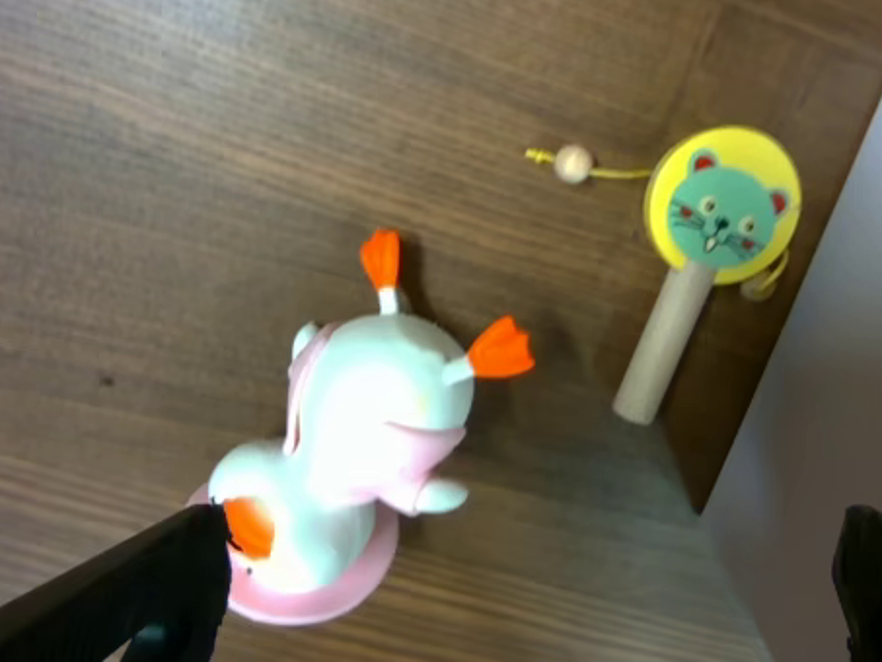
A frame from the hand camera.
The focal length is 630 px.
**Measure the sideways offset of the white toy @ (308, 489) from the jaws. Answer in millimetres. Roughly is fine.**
Taken left-right from the claw, the white toy @ (308, 489) is located 67 millimetres left.

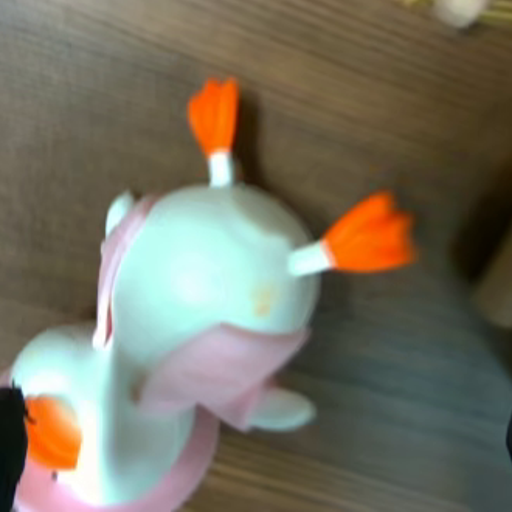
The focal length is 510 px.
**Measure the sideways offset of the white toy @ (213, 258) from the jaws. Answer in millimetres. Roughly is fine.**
Taken left-right from the claw, the white toy @ (213, 258) is located 11 millimetres left.

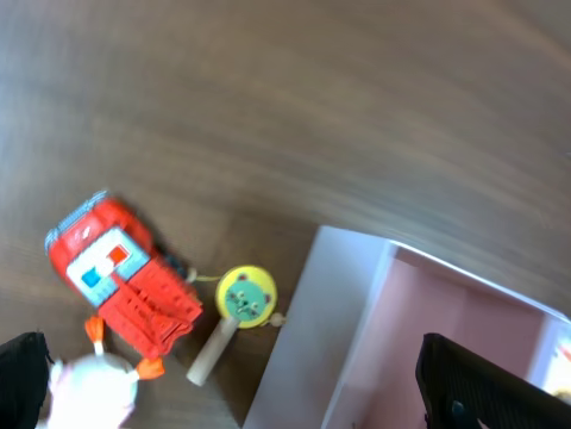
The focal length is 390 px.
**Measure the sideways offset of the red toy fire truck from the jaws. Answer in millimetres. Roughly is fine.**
Taken left-right from the claw, the red toy fire truck is located 69 millimetres left.

